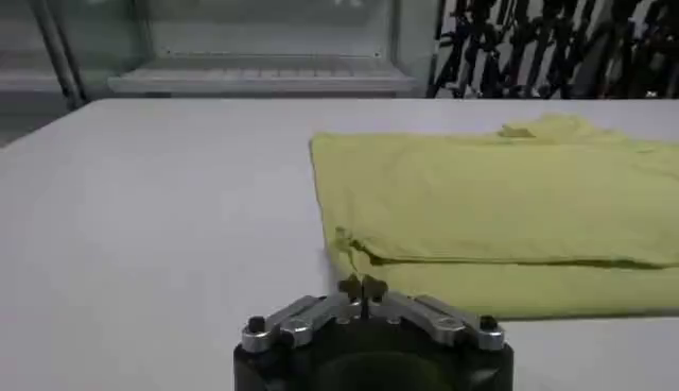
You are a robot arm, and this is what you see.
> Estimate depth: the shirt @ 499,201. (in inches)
13.3 inches
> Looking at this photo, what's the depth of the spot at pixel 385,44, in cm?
135.3 centimetres
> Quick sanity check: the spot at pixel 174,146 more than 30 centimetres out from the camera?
yes
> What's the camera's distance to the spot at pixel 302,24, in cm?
129.5 centimetres
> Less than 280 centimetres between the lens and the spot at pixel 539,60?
yes
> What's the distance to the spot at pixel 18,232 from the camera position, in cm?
28.3 centimetres
